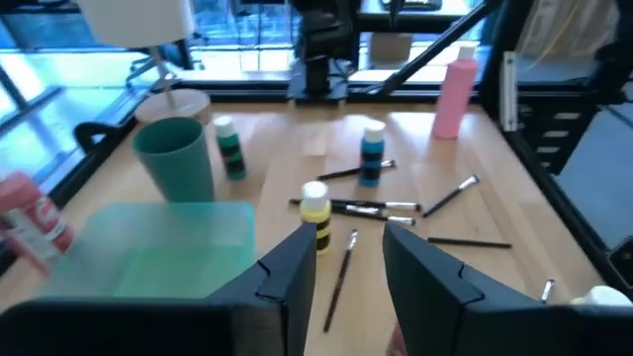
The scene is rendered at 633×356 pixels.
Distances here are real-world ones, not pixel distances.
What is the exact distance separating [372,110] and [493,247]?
1.217ft

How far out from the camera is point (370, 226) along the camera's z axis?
43.3cm

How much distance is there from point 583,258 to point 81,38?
13.445ft

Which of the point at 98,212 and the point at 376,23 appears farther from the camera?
the point at 376,23

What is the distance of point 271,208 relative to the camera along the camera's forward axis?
461mm

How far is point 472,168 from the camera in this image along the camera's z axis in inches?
20.63

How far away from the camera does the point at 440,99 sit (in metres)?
0.559

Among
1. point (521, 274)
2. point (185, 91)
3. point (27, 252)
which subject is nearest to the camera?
point (27, 252)

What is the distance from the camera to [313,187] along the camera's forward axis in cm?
34.7

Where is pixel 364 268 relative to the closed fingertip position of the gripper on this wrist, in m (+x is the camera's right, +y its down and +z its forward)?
(0.044, 0.086, 0.275)

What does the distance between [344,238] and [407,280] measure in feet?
1.119

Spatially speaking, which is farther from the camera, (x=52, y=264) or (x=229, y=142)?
(x=229, y=142)

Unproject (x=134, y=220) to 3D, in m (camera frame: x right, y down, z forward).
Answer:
(-0.227, 0.047, 0.389)

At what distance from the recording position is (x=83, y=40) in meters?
3.129

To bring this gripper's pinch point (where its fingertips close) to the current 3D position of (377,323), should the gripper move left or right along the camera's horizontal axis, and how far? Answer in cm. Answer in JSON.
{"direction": "right", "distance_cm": 5.0}

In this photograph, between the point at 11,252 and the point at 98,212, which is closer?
the point at 98,212

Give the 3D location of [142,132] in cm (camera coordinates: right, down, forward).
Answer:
(-21.9, -6.1, 39.5)

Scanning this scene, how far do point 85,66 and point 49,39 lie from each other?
19.65 inches

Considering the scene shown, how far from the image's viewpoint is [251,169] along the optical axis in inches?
20.83

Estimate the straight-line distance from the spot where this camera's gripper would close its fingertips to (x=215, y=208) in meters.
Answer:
0.299

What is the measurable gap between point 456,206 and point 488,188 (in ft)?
0.231

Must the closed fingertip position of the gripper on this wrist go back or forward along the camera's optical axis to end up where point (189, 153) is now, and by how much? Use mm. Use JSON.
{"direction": "forward", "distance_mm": 261}

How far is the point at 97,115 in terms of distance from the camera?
239.7 cm

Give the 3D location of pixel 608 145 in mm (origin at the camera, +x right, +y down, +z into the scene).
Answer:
(1827, -224, 2001)

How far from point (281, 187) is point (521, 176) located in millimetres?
382

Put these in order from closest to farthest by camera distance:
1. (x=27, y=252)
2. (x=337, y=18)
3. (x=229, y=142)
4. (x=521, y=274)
(x=27, y=252)
(x=521, y=274)
(x=229, y=142)
(x=337, y=18)

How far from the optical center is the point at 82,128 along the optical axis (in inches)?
22.49
